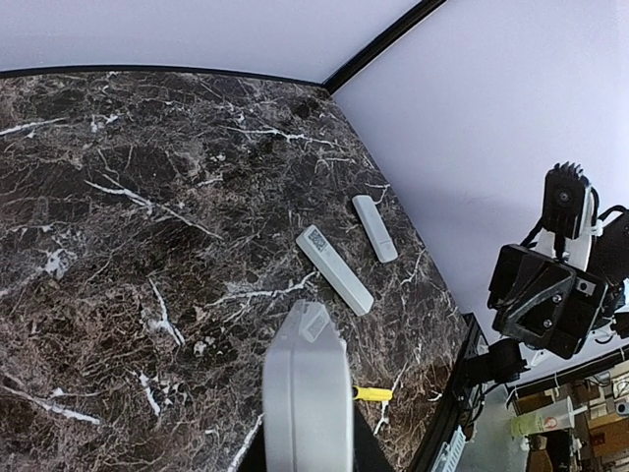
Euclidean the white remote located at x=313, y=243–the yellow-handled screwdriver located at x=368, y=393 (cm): 22
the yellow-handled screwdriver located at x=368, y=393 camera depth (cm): 41
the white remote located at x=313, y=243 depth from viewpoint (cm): 46
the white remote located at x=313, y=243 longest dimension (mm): 149
